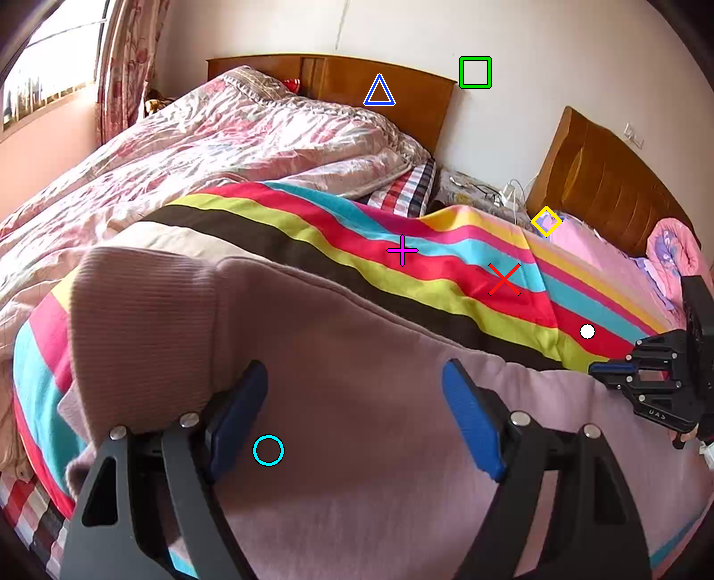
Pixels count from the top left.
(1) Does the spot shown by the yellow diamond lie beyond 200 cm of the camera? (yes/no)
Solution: no
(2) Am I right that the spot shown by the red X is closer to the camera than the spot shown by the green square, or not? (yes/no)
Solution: yes
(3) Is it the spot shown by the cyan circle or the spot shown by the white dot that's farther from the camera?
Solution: It's the spot shown by the white dot.
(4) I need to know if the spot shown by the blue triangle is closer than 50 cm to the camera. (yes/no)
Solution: no
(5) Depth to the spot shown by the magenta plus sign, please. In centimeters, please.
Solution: Depth: 31.1 cm.
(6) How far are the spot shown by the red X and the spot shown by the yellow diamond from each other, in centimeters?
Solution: Roughly 114.2 cm in a straight line.
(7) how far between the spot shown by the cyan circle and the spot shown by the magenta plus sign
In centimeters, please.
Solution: Around 25.4 cm.
